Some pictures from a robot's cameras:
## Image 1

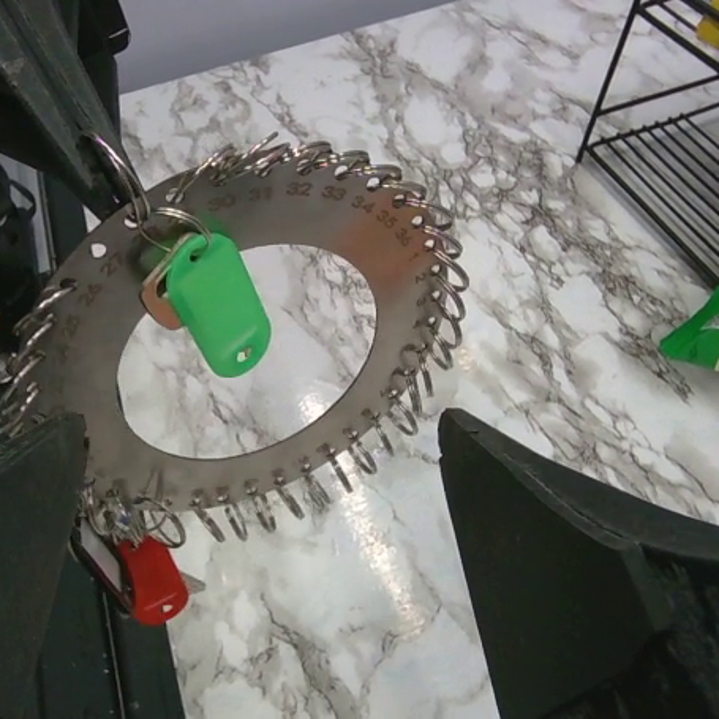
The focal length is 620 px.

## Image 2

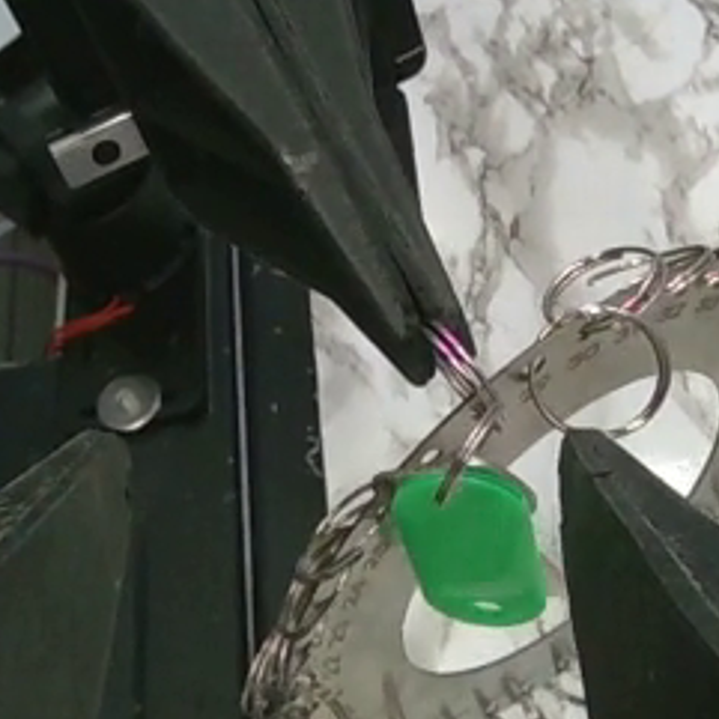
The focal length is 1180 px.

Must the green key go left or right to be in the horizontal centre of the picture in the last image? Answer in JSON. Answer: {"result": "left"}
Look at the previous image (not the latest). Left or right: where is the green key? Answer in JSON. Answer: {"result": "left"}
